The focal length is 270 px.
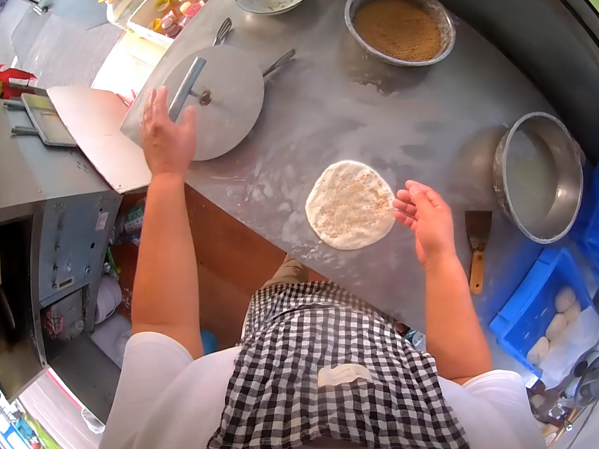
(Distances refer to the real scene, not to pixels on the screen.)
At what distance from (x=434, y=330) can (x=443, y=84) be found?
498 millimetres

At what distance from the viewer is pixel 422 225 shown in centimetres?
37.2

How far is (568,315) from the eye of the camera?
48.4 centimetres

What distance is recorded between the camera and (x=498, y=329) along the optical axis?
476 mm

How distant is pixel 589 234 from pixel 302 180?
78.5cm

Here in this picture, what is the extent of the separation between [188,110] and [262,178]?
201 millimetres

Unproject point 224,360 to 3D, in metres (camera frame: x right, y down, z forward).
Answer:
(-0.084, 0.143, 0.253)

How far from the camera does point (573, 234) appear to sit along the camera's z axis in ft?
1.56

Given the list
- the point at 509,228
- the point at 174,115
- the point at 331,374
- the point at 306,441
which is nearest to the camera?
the point at 306,441

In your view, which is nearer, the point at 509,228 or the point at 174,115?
the point at 174,115

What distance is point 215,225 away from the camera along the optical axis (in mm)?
1494

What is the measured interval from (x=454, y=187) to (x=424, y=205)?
0.590ft

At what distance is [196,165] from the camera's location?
53.2cm

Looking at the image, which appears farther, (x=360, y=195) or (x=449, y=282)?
(x=360, y=195)

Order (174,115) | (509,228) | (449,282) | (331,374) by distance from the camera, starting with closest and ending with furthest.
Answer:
1. (331,374)
2. (449,282)
3. (174,115)
4. (509,228)

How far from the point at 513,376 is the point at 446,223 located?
258 millimetres

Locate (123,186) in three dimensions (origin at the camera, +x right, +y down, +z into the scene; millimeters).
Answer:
(-655, -138, 825)

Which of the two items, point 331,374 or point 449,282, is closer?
point 331,374

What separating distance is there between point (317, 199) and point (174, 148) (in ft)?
0.91

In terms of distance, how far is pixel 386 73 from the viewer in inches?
18.42

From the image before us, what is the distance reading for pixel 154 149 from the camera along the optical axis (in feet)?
1.14

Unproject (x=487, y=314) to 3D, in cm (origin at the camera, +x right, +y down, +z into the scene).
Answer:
(46.7, 23.0, 52.7)

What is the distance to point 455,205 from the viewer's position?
1.622 ft
